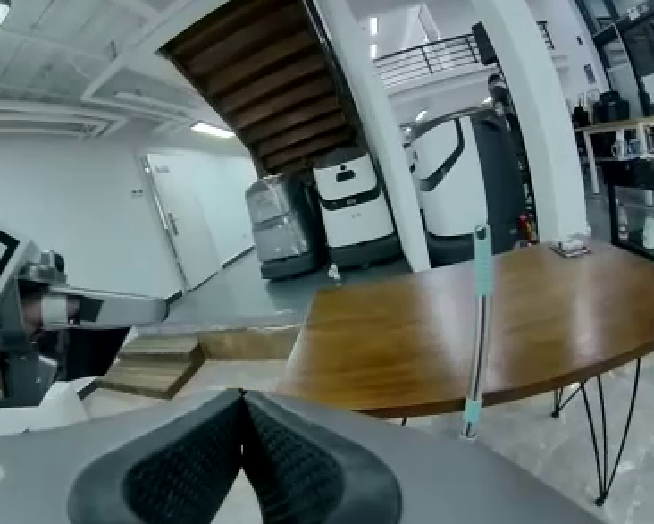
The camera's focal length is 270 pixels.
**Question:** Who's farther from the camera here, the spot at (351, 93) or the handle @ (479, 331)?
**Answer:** spot at (351, 93)

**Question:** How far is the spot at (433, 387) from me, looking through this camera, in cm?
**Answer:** 45.1

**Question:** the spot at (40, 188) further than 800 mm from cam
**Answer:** Yep.

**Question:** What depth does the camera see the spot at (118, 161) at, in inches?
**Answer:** 96.7

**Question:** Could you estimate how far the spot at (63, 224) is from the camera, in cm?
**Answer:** 170.3

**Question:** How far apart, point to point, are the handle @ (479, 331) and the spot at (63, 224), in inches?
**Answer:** 116.6

